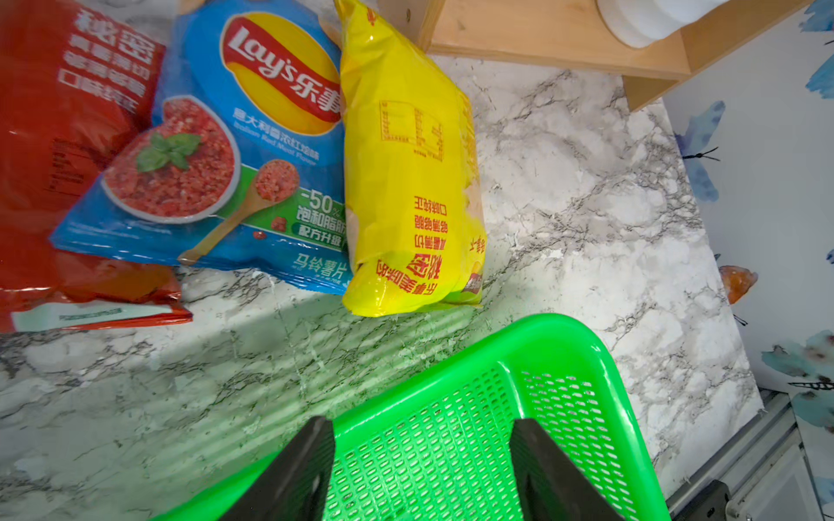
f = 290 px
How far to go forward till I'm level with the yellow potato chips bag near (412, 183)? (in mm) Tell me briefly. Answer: 122 millimetres more.
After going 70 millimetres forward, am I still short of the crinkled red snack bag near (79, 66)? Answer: yep
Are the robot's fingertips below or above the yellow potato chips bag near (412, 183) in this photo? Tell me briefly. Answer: In the photo, the robot's fingertips are below the yellow potato chips bag near (412, 183).
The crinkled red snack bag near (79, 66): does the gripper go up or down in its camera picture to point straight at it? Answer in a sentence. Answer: The gripper should go up.
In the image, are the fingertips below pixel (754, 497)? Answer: Nope.
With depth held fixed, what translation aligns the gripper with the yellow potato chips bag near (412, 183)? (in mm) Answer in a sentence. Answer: Shift 5 millimetres left and 48 millimetres up.
